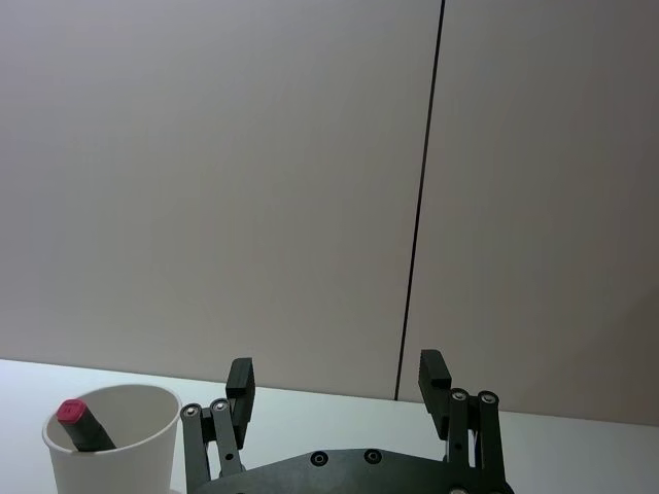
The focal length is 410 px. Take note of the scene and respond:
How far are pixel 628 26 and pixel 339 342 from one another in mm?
484

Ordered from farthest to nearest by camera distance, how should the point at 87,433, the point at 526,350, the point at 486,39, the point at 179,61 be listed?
the point at 526,350 > the point at 179,61 > the point at 486,39 > the point at 87,433

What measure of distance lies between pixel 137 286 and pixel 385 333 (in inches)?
13.28

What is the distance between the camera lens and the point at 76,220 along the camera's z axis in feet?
1.730

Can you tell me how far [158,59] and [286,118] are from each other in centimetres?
16.7

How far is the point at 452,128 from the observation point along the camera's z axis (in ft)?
1.529

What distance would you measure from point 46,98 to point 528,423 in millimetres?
729

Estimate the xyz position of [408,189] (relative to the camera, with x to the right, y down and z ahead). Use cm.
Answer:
(9.7, -6.9, 48.7)

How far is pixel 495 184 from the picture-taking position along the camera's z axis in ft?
1.560

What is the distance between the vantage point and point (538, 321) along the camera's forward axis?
0.507m

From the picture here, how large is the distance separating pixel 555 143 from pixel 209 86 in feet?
1.335

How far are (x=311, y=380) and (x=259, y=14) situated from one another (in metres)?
0.459

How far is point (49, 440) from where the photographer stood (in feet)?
0.852

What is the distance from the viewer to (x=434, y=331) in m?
0.523

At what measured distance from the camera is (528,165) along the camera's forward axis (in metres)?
0.467

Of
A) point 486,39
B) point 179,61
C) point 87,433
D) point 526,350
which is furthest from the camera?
point 526,350

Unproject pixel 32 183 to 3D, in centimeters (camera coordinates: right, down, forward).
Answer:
(-38.0, -8.2, 51.8)

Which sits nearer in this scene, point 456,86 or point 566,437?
point 456,86

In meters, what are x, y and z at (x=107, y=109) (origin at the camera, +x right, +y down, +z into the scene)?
(-0.269, -0.169, 0.493)

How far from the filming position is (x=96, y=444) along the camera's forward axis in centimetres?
24.9

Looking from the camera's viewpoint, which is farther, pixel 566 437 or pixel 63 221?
pixel 63 221

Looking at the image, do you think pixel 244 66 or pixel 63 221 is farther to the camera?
pixel 63 221

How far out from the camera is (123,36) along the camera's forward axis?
0.472 metres
